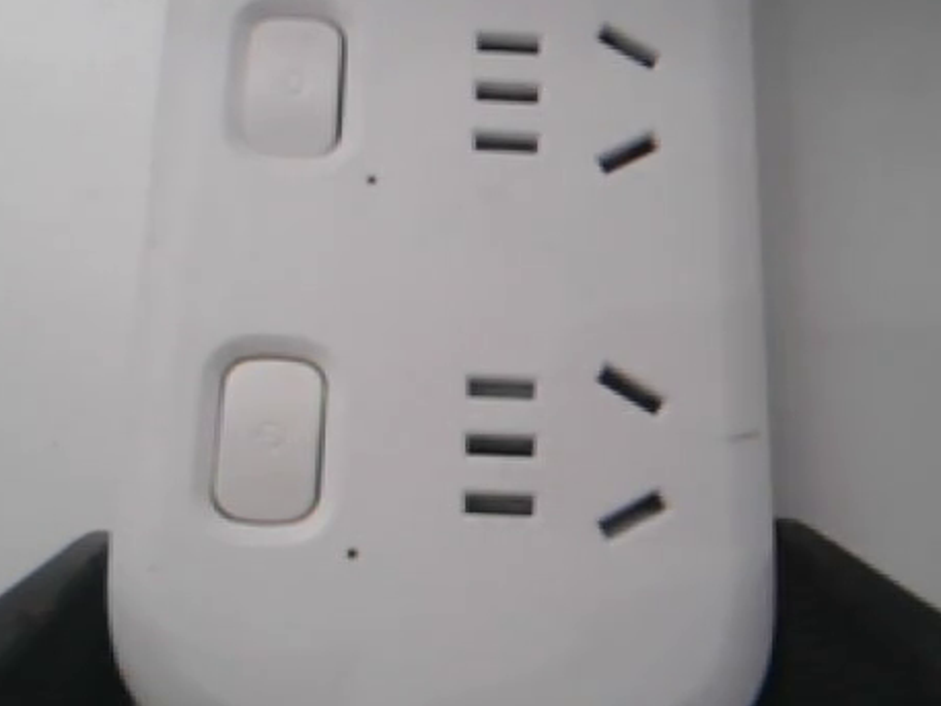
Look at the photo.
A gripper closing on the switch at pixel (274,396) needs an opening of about 1.1 cm.
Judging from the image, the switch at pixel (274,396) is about 1.7 cm long.
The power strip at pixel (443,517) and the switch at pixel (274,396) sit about 2.1 cm from each other.
